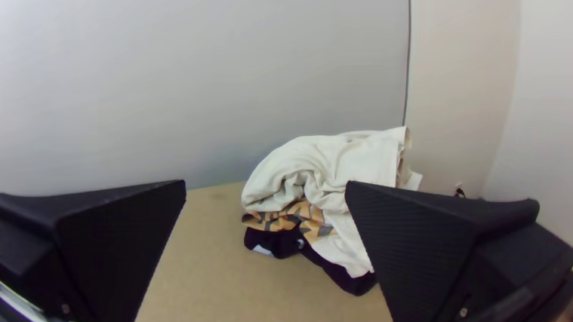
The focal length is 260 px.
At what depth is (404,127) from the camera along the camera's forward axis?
365 mm

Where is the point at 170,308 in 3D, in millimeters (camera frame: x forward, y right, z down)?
(330, -173, 241)

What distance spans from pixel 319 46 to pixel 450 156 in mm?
812

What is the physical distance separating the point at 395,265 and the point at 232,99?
54.1 cm

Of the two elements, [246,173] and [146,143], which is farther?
[246,173]

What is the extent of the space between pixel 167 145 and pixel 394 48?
653 mm

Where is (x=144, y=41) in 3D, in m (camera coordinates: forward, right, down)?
(0.434, -0.293, -0.238)

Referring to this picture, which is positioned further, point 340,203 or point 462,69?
point 462,69

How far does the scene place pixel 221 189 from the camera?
589 millimetres

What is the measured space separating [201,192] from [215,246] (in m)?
0.170

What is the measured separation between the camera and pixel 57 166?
0.487 metres

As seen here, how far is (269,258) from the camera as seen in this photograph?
0.426 m

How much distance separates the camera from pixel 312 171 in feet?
1.192

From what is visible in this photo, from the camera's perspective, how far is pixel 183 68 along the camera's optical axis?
0.492 m

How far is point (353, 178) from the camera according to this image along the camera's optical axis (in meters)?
0.338

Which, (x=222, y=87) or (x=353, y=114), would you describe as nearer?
(x=222, y=87)

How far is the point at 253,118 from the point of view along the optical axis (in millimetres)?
602

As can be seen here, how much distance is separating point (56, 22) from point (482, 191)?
2157mm

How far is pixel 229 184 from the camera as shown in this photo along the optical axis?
1.977 feet

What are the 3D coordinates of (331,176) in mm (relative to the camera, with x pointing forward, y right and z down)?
(365, 64, 23)

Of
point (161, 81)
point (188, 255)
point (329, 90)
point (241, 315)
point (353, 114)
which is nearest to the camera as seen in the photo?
point (241, 315)

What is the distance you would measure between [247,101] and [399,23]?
1.565ft

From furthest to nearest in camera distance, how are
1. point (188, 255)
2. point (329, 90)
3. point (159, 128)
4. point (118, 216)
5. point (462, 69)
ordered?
point (462, 69)
point (329, 90)
point (159, 128)
point (188, 255)
point (118, 216)
